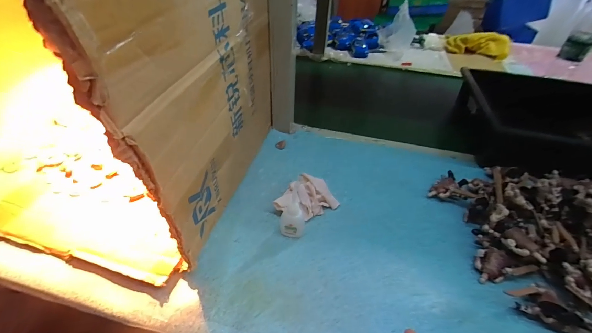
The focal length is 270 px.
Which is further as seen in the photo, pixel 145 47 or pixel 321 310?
pixel 321 310

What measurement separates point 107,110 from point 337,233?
1.059 ft

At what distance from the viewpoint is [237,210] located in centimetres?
42.1

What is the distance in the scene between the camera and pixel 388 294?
33.9cm

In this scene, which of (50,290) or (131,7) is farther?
(50,290)

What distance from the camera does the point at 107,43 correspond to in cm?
17.6

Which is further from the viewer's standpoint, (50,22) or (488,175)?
(488,175)

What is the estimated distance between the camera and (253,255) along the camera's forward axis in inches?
14.69

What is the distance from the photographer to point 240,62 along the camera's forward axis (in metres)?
0.364

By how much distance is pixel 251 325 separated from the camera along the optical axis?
1.019ft

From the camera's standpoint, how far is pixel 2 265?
1.147ft

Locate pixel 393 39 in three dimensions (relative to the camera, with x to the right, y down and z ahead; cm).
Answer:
(34.2, -44.8, 94.4)

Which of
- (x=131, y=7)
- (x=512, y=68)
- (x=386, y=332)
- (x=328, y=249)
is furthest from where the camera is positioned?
(x=512, y=68)

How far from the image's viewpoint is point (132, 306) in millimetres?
319

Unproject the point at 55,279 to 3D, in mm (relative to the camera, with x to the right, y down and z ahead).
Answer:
(-303, 143, 338)

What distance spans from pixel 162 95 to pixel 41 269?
31.0 centimetres

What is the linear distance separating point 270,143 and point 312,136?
0.095 meters

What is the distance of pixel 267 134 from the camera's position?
0.566m

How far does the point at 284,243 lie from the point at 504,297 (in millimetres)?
285

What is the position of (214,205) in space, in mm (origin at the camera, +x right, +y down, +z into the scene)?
(-116, 55, 381)

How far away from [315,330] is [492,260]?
0.827 ft

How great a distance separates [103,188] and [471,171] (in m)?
0.630

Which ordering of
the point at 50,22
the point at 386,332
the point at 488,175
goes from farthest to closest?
the point at 488,175 → the point at 386,332 → the point at 50,22
